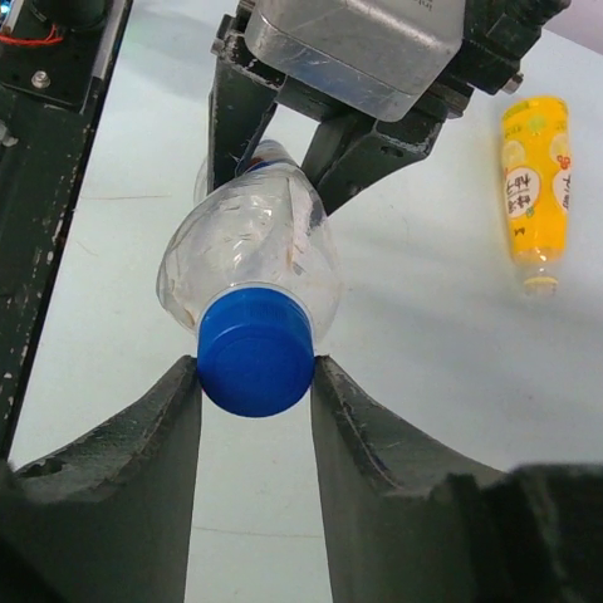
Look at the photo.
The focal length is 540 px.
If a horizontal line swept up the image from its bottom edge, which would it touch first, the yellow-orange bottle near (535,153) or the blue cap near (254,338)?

the blue cap

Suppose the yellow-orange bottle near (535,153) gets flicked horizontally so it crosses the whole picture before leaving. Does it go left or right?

left

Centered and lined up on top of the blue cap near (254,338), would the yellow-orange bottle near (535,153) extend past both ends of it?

yes

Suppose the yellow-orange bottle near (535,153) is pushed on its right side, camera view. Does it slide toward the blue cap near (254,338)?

yes

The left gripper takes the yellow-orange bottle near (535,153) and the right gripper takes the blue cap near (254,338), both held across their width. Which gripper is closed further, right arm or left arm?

right arm

